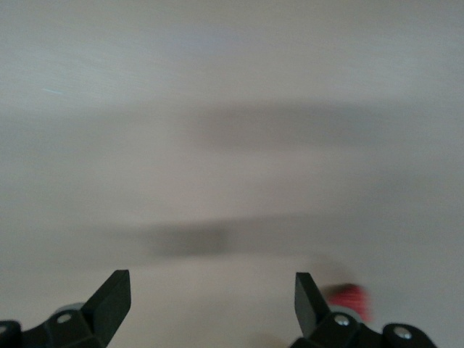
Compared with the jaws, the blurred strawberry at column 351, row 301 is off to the right.
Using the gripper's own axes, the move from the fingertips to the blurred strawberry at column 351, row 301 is 103 mm to the right, 45 mm down and 48 mm forward.
